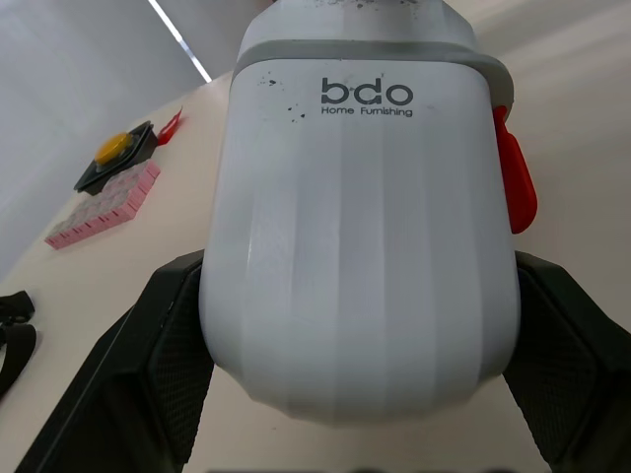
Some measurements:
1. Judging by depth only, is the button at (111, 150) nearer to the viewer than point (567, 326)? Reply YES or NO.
NO
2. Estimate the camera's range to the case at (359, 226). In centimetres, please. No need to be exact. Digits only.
7
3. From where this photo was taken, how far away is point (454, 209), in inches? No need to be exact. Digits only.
3
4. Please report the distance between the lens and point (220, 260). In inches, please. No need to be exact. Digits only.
3
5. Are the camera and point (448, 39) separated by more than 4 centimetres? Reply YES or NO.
YES
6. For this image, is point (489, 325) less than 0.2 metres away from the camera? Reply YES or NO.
YES
